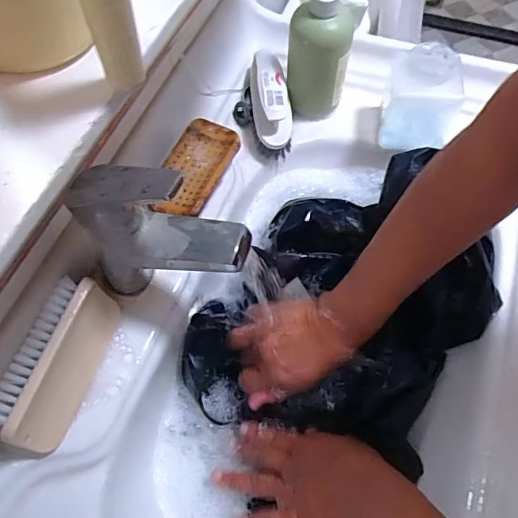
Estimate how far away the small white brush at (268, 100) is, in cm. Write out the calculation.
Opposite edges: (263, 49), (277, 151)
True size across the view ~ 12.2 cm
Apparent size = sqrt((277 - 263)**2 + (151 - 49)**2) = 103 px
Focal length ~ 490 px
Depth = focal length * true size / apparent size = 490 * 12.2 / 103 = 58.0 cm
